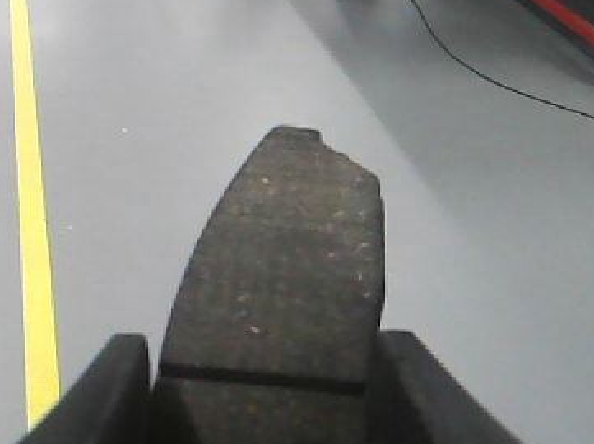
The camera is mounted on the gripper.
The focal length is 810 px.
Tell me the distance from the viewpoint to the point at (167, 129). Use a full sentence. The point at (167, 129) is at a depth of 2.19 m.
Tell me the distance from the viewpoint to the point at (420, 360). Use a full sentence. The point at (420, 360) is at a depth of 0.11 m.
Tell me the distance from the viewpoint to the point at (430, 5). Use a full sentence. The point at (430, 5) is at a depth of 3.28 m.
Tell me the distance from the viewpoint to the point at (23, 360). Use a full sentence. The point at (23, 360) is at a depth of 1.45 m.
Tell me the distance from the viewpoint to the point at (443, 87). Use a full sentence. The point at (443, 87) is at a depth of 2.66 m.
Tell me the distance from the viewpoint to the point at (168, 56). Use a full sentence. The point at (168, 56) is at a depth of 2.58 m.
